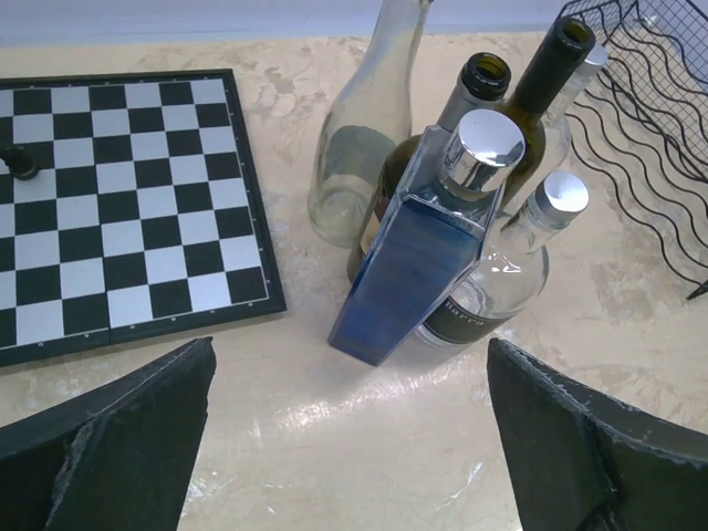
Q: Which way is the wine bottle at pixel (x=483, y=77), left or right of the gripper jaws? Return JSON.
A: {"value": "right"}
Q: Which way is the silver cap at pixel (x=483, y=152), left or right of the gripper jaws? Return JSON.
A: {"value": "right"}
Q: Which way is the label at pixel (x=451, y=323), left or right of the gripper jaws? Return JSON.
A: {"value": "right"}
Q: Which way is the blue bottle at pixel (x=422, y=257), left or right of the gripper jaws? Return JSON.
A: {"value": "right"}
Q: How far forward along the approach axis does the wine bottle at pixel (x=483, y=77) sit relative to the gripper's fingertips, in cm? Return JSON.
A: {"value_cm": 17.8}
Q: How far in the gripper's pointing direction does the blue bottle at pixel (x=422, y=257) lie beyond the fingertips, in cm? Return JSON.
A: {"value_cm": 10.8}
